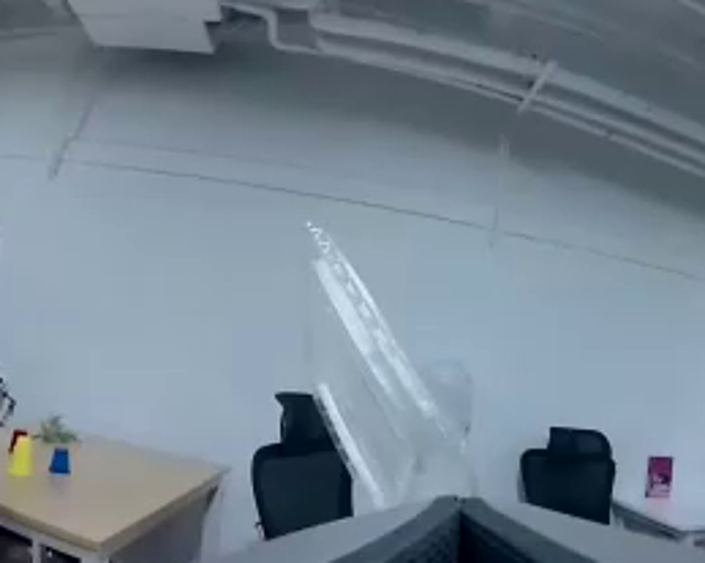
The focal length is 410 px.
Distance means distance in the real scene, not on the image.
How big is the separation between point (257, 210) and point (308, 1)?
42.09 inches

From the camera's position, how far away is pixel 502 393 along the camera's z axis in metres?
1.858

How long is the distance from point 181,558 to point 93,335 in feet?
3.781

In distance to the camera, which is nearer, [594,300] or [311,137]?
[594,300]

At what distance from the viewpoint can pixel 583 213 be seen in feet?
6.924

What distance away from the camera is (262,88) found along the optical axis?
7.835 ft

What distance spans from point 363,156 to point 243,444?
1.591m

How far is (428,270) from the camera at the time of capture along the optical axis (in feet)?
6.702

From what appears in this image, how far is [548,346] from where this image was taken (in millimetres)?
1911

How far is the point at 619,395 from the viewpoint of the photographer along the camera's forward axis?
1.818m

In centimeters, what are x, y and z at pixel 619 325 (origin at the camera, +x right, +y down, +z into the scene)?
(144.5, 23.2, 192.2)

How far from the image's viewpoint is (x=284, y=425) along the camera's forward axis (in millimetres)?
1125

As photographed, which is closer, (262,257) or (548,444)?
(548,444)

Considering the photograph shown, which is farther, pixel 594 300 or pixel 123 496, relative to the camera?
pixel 594 300

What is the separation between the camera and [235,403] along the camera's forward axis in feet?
6.231

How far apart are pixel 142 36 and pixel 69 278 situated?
4.596 feet

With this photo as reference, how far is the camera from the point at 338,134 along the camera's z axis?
7.485ft

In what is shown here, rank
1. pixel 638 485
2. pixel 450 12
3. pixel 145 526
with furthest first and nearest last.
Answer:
1. pixel 450 12
2. pixel 638 485
3. pixel 145 526

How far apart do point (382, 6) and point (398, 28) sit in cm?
68.6

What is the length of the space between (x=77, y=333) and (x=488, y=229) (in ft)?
7.274

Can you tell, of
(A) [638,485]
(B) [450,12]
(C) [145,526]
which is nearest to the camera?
(C) [145,526]

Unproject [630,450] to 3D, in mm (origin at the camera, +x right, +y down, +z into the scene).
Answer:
(1433, 903, 1733)

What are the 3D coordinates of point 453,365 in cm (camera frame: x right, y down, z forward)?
(43.0, 36.9, 171.9)
